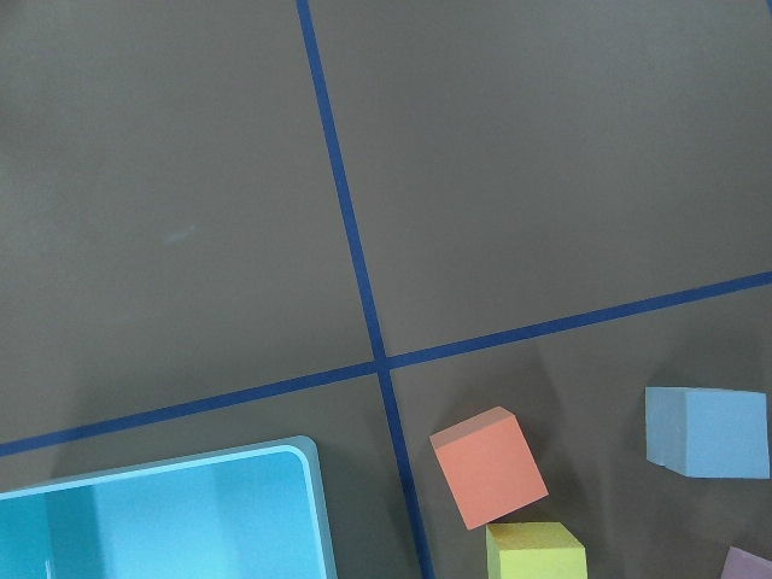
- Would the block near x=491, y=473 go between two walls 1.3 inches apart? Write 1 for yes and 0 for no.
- 0
